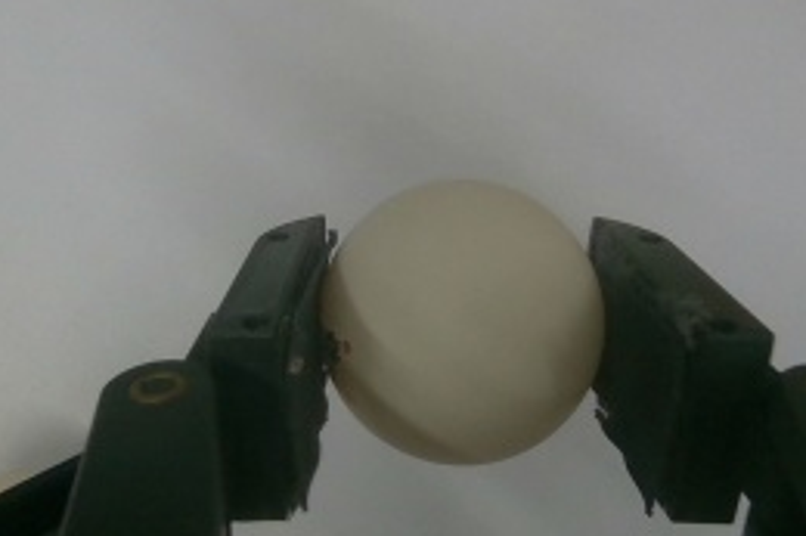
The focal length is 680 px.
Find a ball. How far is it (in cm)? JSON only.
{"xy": [460, 289], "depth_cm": 8.7}
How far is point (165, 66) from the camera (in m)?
0.21
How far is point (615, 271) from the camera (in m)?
0.09
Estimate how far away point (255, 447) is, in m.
0.07
